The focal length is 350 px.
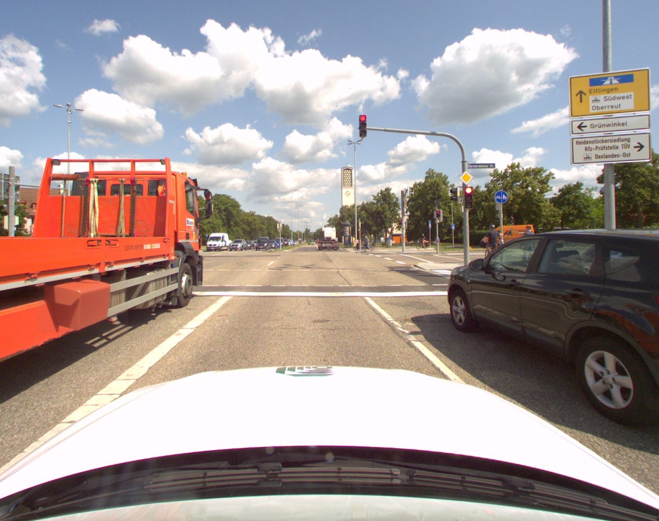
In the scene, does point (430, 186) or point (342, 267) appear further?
point (430, 186)

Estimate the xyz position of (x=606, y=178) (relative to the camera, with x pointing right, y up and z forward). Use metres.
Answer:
(29.42, 8.76, 39.63)

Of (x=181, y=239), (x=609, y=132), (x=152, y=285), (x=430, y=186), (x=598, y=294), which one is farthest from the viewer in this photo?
(x=430, y=186)

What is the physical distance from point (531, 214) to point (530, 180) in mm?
3914

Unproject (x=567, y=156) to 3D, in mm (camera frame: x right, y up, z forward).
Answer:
(6882, 3017, 10608)

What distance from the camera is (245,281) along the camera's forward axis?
36.4 ft

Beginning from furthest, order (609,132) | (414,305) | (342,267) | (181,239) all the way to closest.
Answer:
1. (342,267)
2. (609,132)
3. (414,305)
4. (181,239)

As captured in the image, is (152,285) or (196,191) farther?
(196,191)

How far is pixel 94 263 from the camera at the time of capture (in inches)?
149

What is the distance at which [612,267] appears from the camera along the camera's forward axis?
10.6ft

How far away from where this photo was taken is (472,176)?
1335 cm

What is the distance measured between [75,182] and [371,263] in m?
13.8

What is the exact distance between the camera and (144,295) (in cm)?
548

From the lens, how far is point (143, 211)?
20.7ft

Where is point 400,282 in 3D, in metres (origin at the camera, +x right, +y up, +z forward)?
(2.18, -0.65, 11.29)

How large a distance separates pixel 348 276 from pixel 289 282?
261 cm

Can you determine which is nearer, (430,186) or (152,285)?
(152,285)

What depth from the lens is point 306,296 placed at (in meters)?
8.61

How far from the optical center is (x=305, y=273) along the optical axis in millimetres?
13680

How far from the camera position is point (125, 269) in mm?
4614

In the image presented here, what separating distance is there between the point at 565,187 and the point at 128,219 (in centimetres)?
5151

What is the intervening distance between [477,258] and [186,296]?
5.77 m

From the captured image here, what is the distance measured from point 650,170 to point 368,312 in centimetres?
4522
